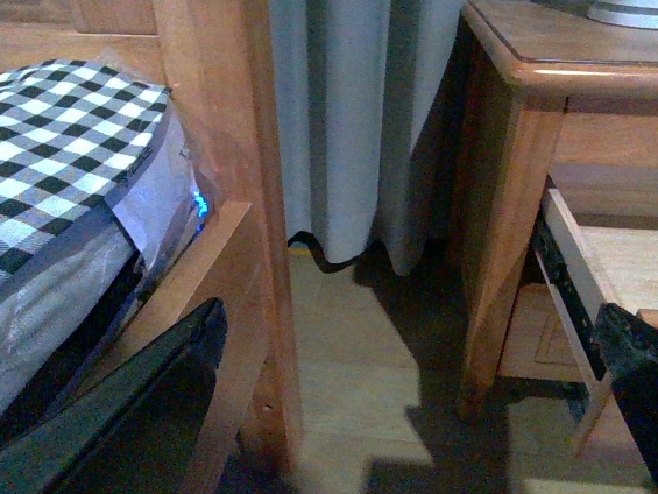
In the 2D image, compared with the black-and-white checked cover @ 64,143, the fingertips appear lower.
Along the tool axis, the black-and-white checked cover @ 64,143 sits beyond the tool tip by 6 inches.
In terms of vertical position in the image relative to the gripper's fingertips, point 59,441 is further down.
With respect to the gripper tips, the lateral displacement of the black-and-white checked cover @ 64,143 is 7 inches left.
